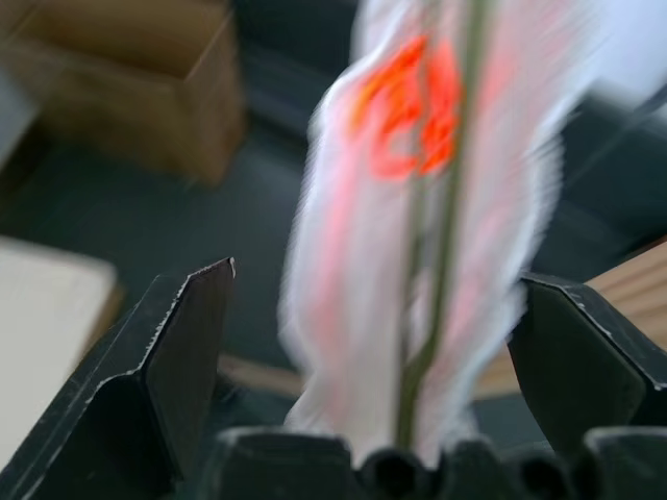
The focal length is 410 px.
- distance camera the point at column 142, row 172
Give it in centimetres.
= 92.0
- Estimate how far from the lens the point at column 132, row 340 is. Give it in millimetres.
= 65
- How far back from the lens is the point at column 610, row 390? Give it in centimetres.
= 6.8
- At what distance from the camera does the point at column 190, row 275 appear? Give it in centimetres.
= 8.3
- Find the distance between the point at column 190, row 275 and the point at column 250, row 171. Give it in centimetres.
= 88.1
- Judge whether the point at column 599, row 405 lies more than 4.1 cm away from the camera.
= Yes
